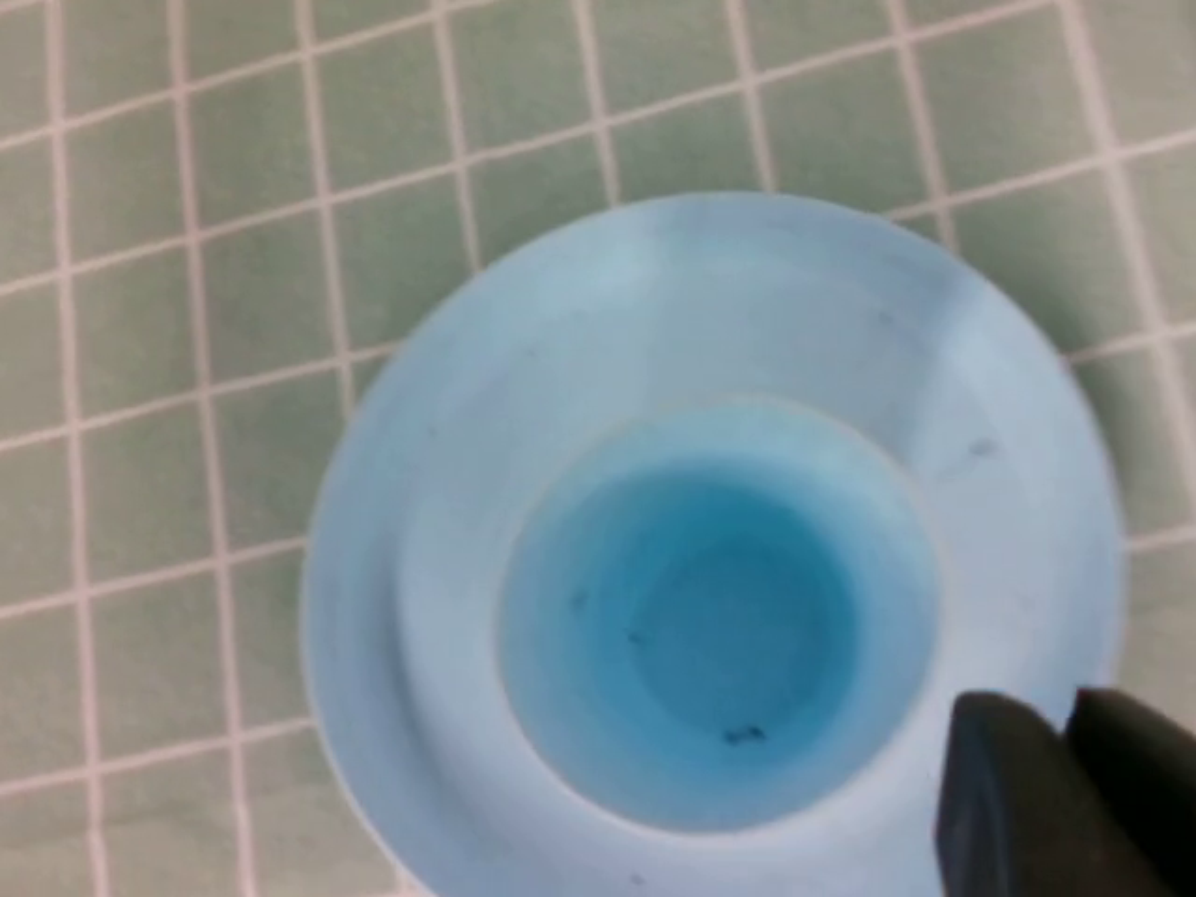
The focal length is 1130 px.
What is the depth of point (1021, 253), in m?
0.29
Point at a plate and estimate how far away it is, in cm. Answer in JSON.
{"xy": [432, 468], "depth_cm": 30.4}
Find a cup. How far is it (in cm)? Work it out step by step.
Location: (711, 617)
Endpoints: (513, 704), (924, 530)
Size in pixels = sqrt((924 - 513)^2 + (704 - 530)^2) = 446 px
Actual size ≈ 11.3 cm
Distance from the camera = focal length * actual size / size in pixels = 1130 * 11.3 / 446 = 28.6 cm
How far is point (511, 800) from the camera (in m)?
0.28
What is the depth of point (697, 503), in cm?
29.6
